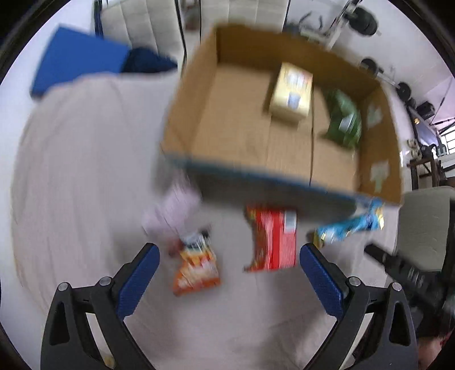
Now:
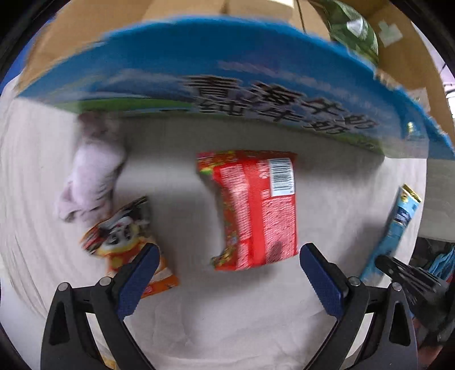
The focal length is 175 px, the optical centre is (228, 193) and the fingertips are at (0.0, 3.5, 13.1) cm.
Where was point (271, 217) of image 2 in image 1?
[283, 242]
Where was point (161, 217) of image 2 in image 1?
[218, 239]
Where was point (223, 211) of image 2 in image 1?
[256, 238]
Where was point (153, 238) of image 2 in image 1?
[213, 251]
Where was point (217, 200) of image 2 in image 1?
[253, 231]
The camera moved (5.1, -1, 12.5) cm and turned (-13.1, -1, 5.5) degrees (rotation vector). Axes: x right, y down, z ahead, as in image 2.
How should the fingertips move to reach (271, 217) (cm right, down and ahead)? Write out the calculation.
In image 1: (283, 242)
Lens distortion: too large to triangulate
Depth ≈ 12.7 cm
Right of the camera ≈ 3.2 cm
Down from the camera ≈ 1.9 cm
From the fingertips = (right, down, depth) - fingertips = (3.2, 1.9, 12.7) - (0.0, 3.5, 13.1) = (3.2, -1.6, -0.4) cm
Between the fingers? maybe
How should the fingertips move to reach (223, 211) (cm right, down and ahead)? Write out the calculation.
In image 1: (256, 238)
Lens distortion: small
Corrected for the turn = (256, 238) rotated by (13.1, 1, -5.5) degrees = (260, 194)
Disparity in x = 260 - 223 = 37 px
Pixels from centre = 260 - 228 = 32 px
Depth = (focal length · move right - pixels from centre · move ahead) / disparity = (175 · 5.1 - 32 · 12.5) / 37 = (892.5 - 400) / 37 = 492.5 / 37 = 13.3 cm
Right of the camera = (x - centre x) · depth / focal length = (223 - 228) · 13.3 / 175 = -0.4 cm
Down from the camera = (y - centre y) · depth / focal length = (211 - 193) · 13.3 / 175 = 1.4 cm
From the fingertips = (right, down, depth) - fingertips = (-0.4, 1.4, 13.3) - (0.0, 3.5, 13.1) = (-0.4, -2.1, 0.2) cm
Between the fingers? no
